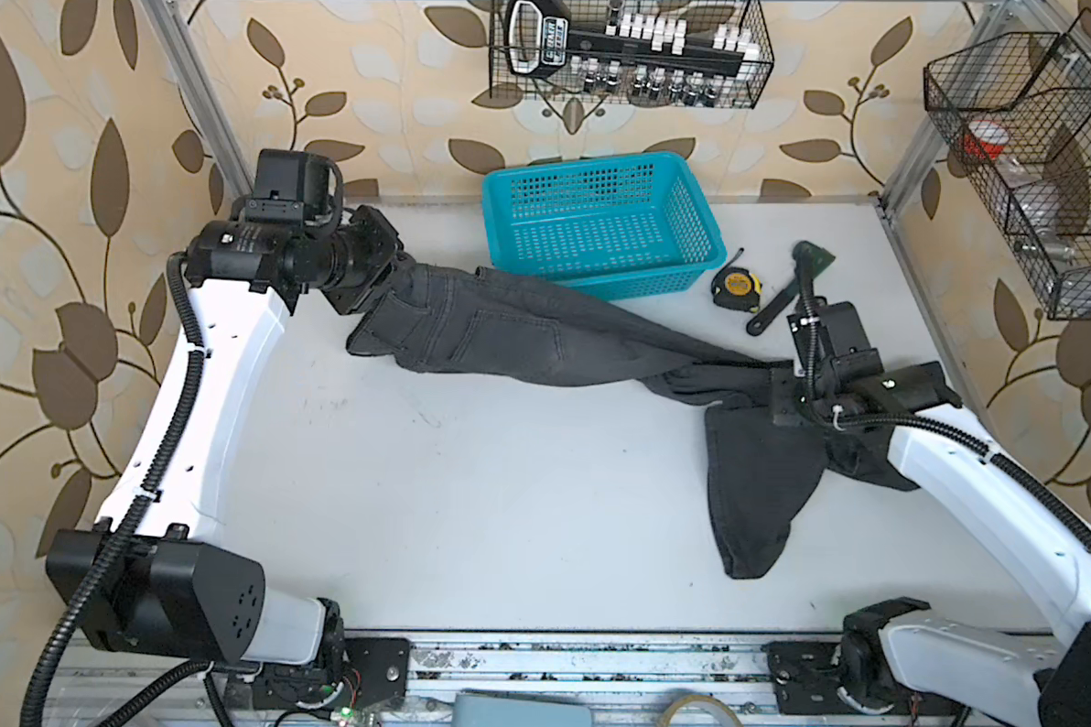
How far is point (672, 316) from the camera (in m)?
1.08
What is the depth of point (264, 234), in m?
0.52
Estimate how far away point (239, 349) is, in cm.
47.0
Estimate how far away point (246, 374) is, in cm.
48.3
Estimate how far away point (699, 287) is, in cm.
111.1
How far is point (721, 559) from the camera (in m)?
0.84
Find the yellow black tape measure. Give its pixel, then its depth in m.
(736, 287), 1.066 m
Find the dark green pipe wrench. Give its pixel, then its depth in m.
(813, 257), 1.129 m
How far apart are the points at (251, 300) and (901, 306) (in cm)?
100.4
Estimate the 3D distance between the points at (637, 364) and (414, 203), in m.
0.56
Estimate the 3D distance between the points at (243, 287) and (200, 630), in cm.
22.3
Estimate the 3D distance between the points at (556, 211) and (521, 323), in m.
0.43
